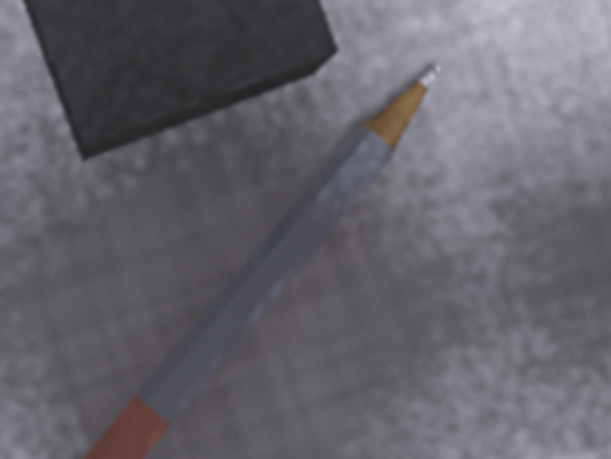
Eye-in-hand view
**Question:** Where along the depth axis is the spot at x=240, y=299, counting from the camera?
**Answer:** 19.4cm

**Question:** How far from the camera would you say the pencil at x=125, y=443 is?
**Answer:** 19.0cm

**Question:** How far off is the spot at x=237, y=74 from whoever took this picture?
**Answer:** 18.0cm

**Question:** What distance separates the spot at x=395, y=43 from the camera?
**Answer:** 20.7cm

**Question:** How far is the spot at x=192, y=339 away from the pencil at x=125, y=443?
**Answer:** 1.9cm

